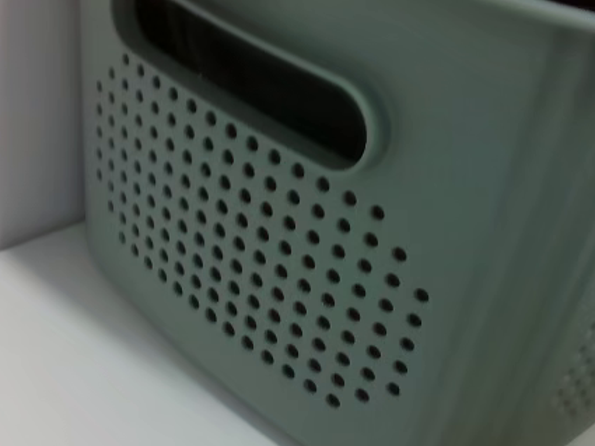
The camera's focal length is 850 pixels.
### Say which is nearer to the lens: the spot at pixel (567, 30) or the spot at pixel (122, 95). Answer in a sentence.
The spot at pixel (567, 30) is closer to the camera.

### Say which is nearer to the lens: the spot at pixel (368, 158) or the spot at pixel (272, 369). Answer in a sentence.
The spot at pixel (368, 158) is closer to the camera.

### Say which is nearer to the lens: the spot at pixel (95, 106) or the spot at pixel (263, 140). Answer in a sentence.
The spot at pixel (263, 140) is closer to the camera.

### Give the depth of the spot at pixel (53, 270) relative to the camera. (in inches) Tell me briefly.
Roughly 16.2 inches.

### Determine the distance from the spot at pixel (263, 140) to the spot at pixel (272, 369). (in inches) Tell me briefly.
Close to 3.9 inches.

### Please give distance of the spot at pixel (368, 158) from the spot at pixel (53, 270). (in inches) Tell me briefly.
About 8.6 inches, straight-line.

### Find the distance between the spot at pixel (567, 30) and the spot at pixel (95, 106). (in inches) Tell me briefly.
approx 8.3 inches

